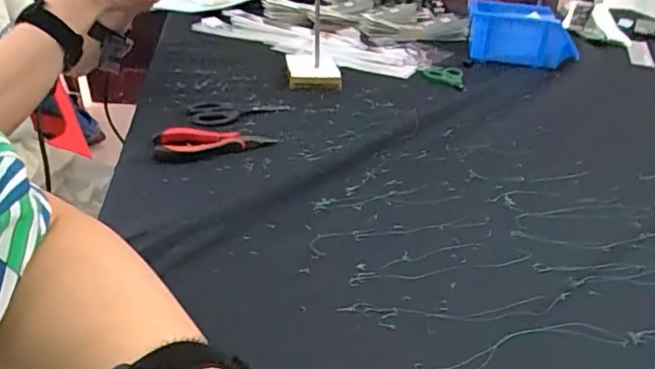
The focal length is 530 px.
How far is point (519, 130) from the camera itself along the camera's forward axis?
634mm

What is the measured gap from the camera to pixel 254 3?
1043 mm

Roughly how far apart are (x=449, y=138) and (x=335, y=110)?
14.9cm

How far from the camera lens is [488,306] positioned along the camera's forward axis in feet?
1.174

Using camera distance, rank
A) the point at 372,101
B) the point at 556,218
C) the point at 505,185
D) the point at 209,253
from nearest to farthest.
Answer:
the point at 209,253 < the point at 556,218 < the point at 505,185 < the point at 372,101

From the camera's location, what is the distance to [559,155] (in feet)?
1.883

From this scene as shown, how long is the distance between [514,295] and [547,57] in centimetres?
61.1

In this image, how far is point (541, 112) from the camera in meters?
0.676

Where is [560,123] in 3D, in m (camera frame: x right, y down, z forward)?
(0.294, -0.077, 0.649)

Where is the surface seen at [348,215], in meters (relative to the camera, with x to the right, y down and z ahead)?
(0.019, 0.027, 0.456)

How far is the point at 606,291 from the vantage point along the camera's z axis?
1.223ft

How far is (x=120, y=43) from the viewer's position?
792mm

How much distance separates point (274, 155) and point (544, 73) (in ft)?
1.693

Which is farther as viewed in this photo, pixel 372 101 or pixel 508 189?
pixel 372 101

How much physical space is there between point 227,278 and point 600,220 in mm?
333

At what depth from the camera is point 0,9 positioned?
0.785 m

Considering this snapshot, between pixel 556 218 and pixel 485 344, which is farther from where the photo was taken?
pixel 556 218

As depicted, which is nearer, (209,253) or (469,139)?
(209,253)

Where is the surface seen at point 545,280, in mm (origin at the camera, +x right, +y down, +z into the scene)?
(166, 72, 386)

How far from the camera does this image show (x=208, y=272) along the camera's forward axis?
0.386 m

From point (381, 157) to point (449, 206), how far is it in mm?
95

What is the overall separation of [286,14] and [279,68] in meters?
0.219

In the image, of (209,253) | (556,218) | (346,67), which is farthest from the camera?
(346,67)
